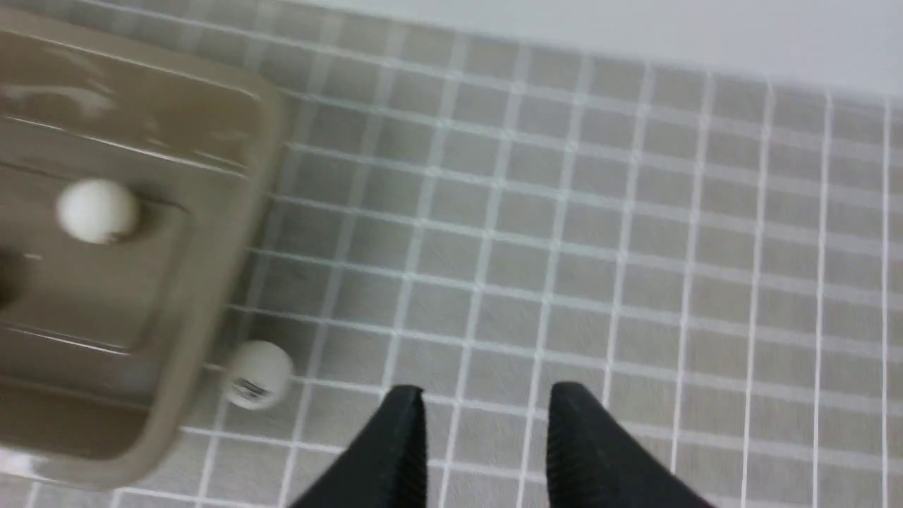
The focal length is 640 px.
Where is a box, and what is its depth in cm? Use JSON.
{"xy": [212, 282], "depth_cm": 32.8}
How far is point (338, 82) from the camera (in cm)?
46.2
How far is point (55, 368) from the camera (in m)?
0.396
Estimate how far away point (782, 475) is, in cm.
42.0
